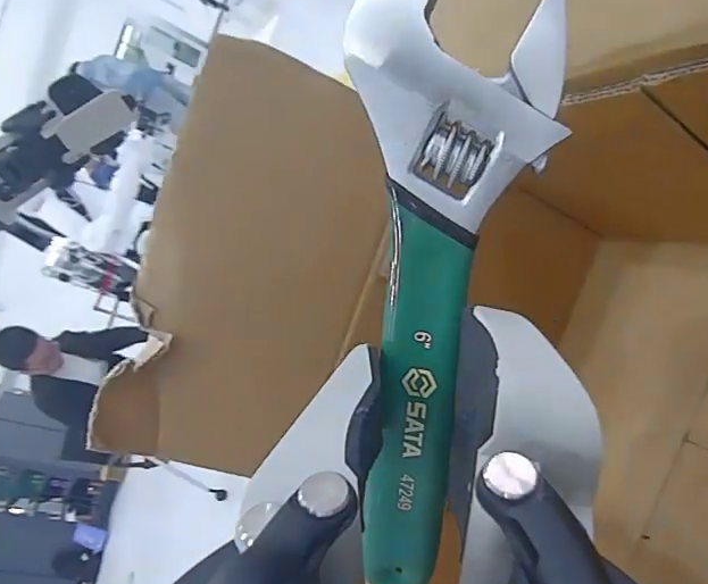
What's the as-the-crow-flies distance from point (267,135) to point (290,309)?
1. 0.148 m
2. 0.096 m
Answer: 2
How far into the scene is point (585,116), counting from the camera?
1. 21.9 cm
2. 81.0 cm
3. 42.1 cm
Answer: 1
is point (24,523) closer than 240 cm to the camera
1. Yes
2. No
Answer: 2
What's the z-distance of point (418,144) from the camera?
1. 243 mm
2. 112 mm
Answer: 2
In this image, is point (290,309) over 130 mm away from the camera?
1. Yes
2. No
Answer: 1
